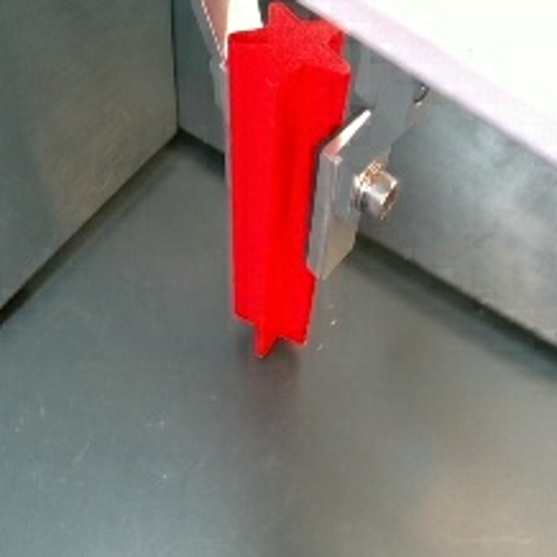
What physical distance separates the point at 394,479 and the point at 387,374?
0.037 metres

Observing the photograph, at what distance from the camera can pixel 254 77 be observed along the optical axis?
0.122 meters

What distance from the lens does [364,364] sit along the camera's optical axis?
0.620 feet

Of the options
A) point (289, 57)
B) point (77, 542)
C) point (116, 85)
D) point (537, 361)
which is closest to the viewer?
point (289, 57)

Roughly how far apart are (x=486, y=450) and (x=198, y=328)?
0.135 meters

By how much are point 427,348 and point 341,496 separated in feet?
0.238

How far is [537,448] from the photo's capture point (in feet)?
0.574

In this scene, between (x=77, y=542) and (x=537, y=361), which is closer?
(x=77, y=542)

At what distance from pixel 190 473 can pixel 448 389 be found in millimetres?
119

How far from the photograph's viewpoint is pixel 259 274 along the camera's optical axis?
0.161m

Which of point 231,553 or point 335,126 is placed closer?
point 335,126

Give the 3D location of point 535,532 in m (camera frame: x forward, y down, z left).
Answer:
(0.157, 0.074, -0.100)

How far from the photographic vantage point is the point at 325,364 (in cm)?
18.7

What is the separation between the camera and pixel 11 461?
15.4 cm

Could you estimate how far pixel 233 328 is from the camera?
19.4 centimetres

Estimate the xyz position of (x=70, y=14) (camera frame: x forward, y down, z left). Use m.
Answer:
(0.210, -0.106, 0.111)

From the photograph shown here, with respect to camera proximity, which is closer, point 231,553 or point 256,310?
point 231,553

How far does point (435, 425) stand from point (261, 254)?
0.315ft

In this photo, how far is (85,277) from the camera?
202mm

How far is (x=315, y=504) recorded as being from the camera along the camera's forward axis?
15.6cm

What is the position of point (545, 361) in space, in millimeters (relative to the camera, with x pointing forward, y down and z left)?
(197, 30, -129)

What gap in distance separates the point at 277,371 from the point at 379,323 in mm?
56

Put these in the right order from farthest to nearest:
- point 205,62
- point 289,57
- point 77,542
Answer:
1. point 205,62
2. point 77,542
3. point 289,57
